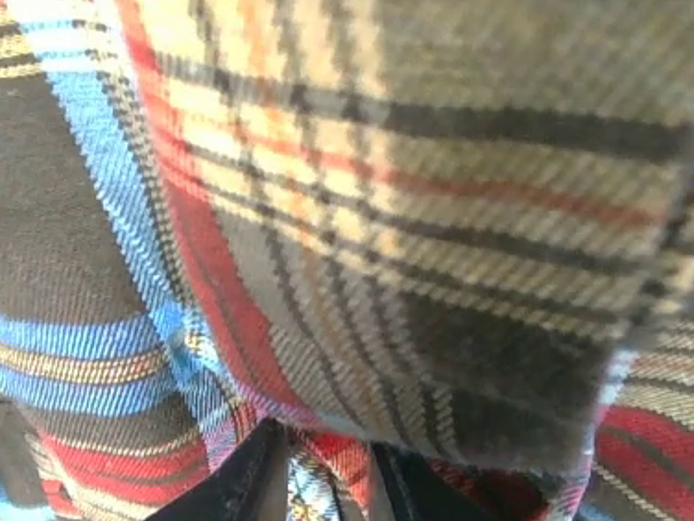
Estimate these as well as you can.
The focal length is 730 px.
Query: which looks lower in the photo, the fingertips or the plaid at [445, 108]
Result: the fingertips
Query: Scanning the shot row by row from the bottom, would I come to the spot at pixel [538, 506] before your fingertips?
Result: yes
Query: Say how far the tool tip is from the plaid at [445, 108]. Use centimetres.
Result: 9 cm
